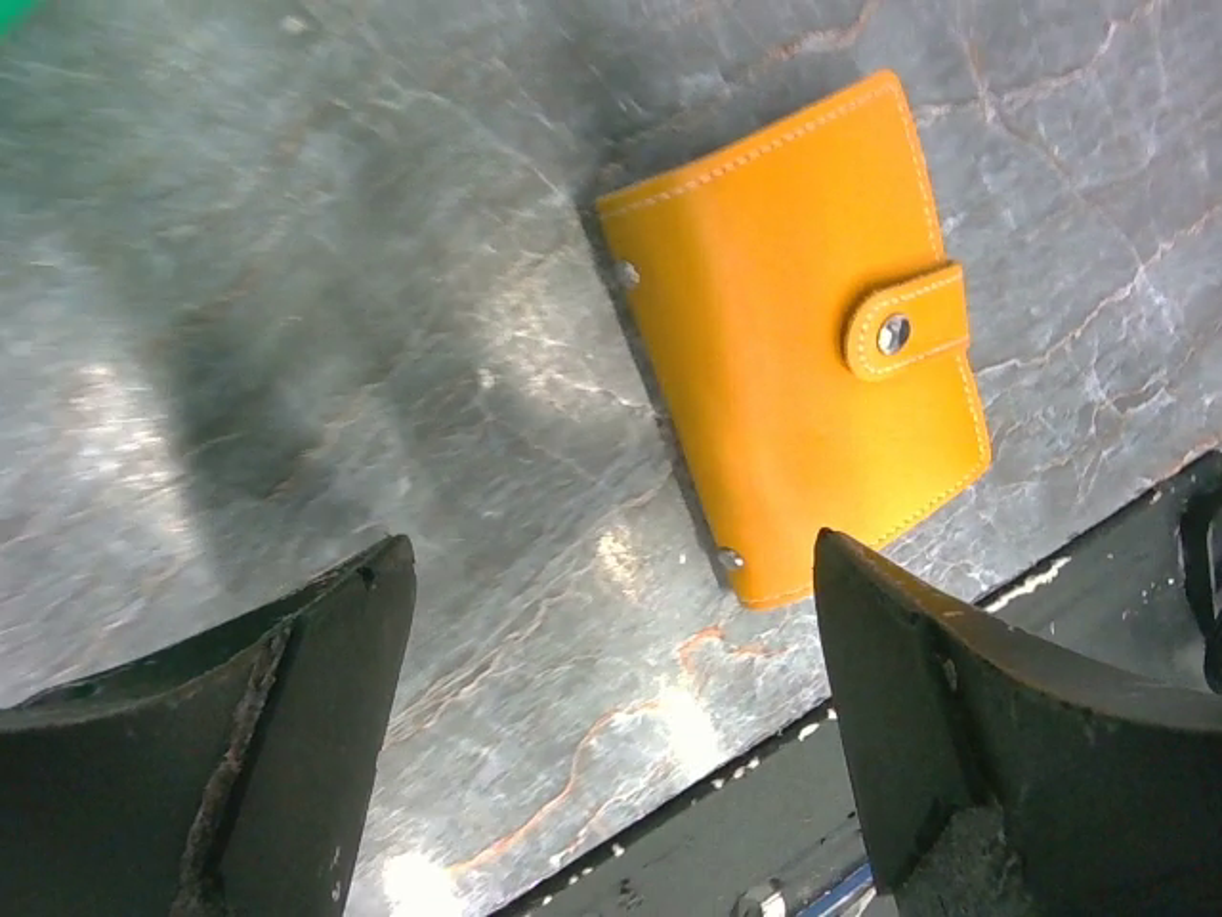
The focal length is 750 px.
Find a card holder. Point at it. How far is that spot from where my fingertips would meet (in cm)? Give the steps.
Where the fingertips would meet: pixel (612, 559), depth ≈ 14.9 cm
Card holder: pixel (799, 300), depth ≈ 16.2 cm
Ahead = object depth − fingertip depth = 16.2 − 14.9 = 1.3 cm
Right of the fingertips ≈ 4.0 cm
Down from the fingertips ≈ -5.4 cm
Straight-line distance = √(ahead² + right² + down²) = √(1.3² + 4.0² + (-5.4)²) = 6.8 cm
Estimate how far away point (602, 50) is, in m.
0.156
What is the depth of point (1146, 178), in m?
0.223
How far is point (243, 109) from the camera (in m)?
0.135
